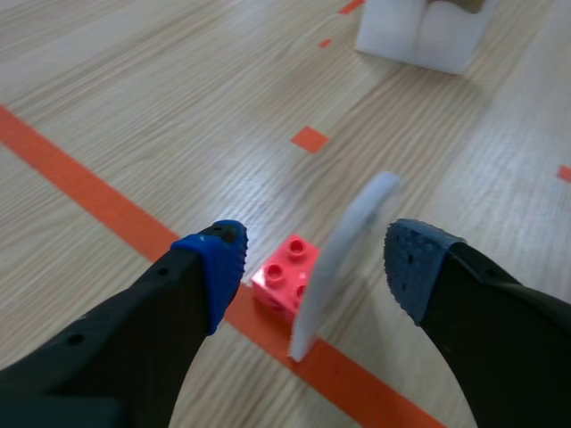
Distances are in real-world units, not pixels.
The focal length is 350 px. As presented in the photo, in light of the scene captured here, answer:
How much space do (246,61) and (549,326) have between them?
27.2 centimetres

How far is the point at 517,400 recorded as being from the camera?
0.080 meters

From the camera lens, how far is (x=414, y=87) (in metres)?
0.268

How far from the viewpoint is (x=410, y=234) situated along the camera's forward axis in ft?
0.393

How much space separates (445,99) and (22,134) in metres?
0.297

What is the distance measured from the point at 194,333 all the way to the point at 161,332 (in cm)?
1.9

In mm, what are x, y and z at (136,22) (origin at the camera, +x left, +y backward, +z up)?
(136, -309, 177)

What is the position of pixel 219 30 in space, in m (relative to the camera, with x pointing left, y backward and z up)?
(0.061, -0.304, 0.167)

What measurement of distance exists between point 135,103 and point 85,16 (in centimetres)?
14.1

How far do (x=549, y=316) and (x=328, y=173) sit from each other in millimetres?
157

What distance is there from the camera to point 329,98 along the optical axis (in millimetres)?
257

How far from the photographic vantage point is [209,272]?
0.107 m

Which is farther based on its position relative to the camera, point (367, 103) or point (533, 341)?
point (367, 103)

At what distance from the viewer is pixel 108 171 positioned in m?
0.213

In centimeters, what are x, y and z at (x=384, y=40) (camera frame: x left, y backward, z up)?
(-7.7, -27.8, 14.5)

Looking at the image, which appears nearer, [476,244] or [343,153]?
[476,244]

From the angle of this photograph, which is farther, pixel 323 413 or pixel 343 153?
pixel 343 153

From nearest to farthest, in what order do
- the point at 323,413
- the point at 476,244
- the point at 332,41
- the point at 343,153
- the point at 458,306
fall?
the point at 458,306 < the point at 323,413 < the point at 476,244 < the point at 343,153 < the point at 332,41

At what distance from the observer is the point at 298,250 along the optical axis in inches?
6.54

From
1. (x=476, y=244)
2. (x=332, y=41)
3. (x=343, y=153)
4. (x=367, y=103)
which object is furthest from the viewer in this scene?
(x=332, y=41)

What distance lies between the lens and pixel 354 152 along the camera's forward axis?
22.8cm

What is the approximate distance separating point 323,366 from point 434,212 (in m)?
0.109

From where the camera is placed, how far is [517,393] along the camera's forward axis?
79mm
